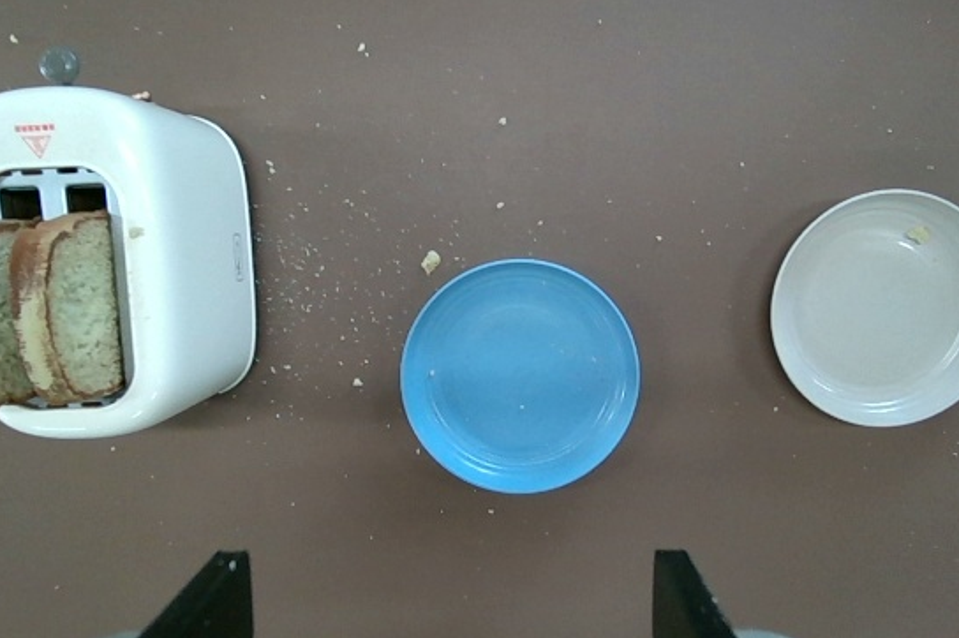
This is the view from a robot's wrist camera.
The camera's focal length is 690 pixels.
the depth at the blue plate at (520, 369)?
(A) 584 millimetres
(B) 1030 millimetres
A

